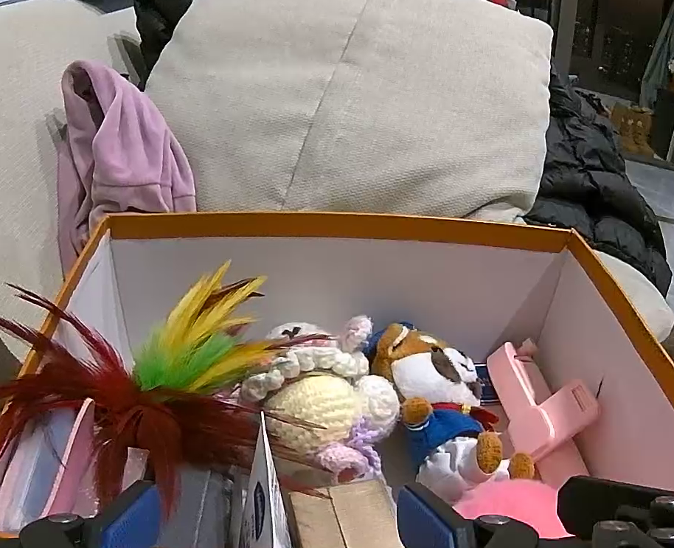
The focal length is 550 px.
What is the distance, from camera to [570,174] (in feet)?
1.909

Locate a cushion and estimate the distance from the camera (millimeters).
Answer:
(353,85), 483 millimeters

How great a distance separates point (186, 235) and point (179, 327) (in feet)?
0.232

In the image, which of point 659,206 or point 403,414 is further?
point 659,206

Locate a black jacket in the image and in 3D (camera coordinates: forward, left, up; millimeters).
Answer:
[597,197], at (581, -303, 97)

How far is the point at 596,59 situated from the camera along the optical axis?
2763 mm

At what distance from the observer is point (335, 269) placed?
31.0 cm

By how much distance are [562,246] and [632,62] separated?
3.145 m

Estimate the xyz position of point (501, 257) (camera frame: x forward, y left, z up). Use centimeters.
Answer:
(31.4, -9.7, 1.1)

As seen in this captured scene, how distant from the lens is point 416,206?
45.8 centimetres

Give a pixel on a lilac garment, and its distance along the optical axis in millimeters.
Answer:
(118, 151), 413 millimeters

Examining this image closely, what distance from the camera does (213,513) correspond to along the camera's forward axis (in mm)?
170

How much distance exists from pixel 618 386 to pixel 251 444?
0.186 metres

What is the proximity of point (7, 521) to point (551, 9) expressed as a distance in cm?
231.9

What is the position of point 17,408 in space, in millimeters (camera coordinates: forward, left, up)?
(167, 114, -45)

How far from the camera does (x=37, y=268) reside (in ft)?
1.296

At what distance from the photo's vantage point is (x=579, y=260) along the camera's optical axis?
0.299 m

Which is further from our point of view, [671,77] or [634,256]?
[671,77]

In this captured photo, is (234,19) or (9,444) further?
(234,19)

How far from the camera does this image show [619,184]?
59.2 cm
